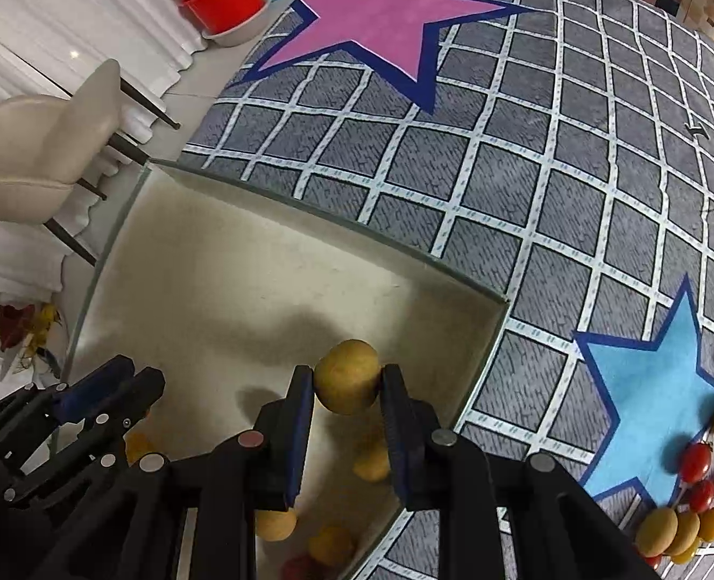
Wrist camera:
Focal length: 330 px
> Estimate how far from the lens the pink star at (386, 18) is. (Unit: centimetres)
About 19.2 cm.
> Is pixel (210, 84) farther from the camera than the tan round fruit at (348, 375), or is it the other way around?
Pixel (210, 84).
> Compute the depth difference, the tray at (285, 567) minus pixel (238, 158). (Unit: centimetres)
About -7.1 cm.
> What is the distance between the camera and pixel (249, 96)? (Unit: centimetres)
About 19.4 cm.
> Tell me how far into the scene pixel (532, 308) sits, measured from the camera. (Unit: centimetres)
About 13.2 cm.
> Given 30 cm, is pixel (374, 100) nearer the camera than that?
Yes.
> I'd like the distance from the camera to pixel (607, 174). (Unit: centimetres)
About 13.3 cm.
